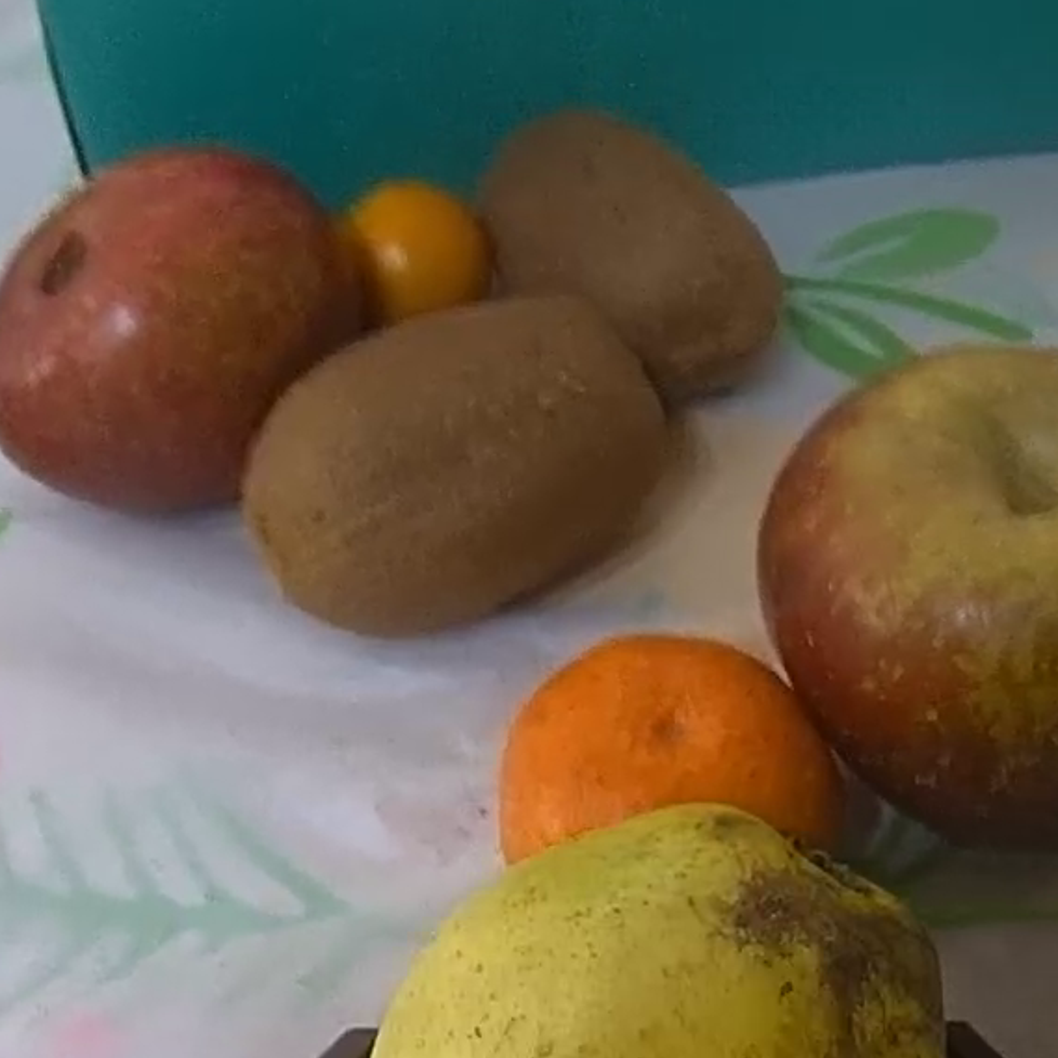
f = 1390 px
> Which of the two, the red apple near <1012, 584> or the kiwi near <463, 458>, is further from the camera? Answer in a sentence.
Between the red apple near <1012, 584> and the kiwi near <463, 458>, the more distant from the lens is the kiwi.
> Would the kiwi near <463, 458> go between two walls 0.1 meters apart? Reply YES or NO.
YES
